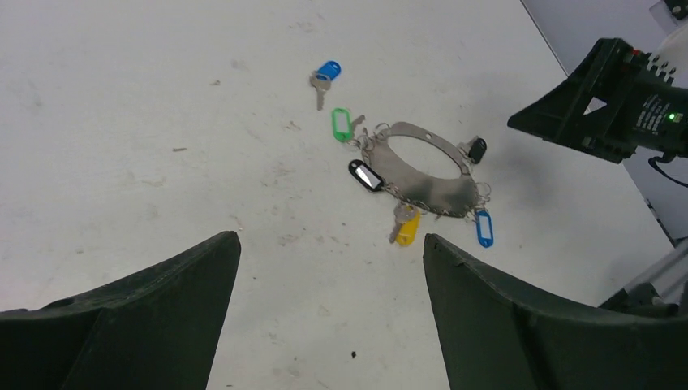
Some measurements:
Are both of these false from the camera's view: 'the yellow-tagged key at (407, 233) is right of the gripper' and 'the gripper is left of the yellow-tagged key at (407, 233)'?
Options: yes | no
-> no
To give the blue tag at (483, 219) more sideways clearance from the green tag at (342, 130), which way should the blue tag at (483, 219) be slid in the image, left or right?
Options: right | left
-> right
Would it be a mistake to describe the blue tag at (483, 219) as being to the right of the green tag at (342, 130) in this photo?
Options: no | yes
-> no
